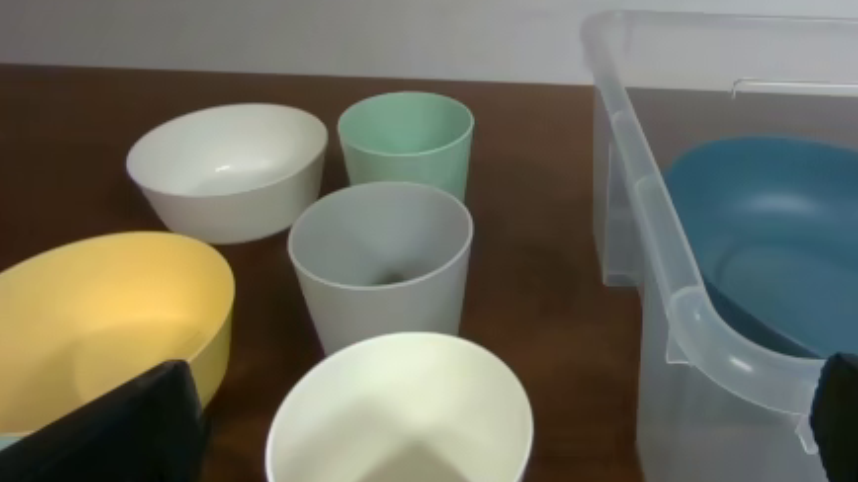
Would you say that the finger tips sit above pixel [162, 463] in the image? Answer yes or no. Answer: Yes.
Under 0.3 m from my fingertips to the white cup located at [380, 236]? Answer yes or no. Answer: Yes.
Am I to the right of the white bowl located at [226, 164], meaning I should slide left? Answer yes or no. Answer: Yes.
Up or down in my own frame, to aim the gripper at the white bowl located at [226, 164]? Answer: The gripper should go down.
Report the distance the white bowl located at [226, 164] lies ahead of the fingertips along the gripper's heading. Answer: Around 13.2 in to go.
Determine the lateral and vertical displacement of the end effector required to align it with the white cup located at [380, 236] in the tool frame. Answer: Move 2.6 in left and 3.8 in down.
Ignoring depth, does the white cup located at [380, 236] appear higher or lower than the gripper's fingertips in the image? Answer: In the image, the white cup located at [380, 236] appears higher than the gripper's fingertips.
